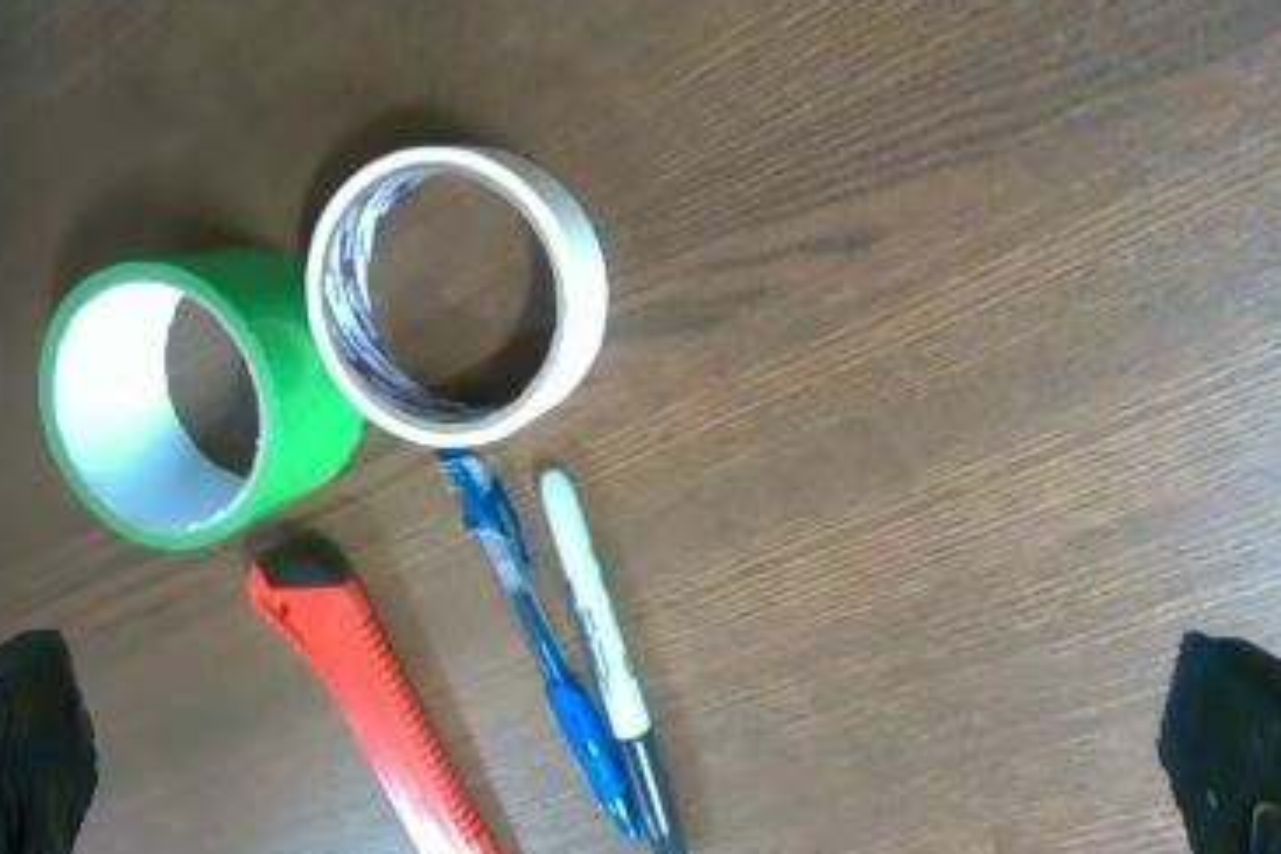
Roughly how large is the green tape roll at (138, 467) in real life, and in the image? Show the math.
Physical span ≈ 8.5 cm
Opposite edges: (135, 264), (245, 526)
Apparent span = √((245 - 135)² + (526 - 264)²) = 284 px
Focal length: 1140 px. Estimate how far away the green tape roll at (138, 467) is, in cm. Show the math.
Distance from the camera = focal length × physical span / apparent span = 1140 × 8.5 / 284 = 34.1 cm
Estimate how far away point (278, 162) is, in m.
0.379
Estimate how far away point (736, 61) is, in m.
0.327
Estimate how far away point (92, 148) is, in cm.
40.2
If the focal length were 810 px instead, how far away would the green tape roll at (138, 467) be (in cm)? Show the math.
Distance from the camera = focal length × physical span / apparent span = 810 × 8.5 / 284 = 24.2 cm
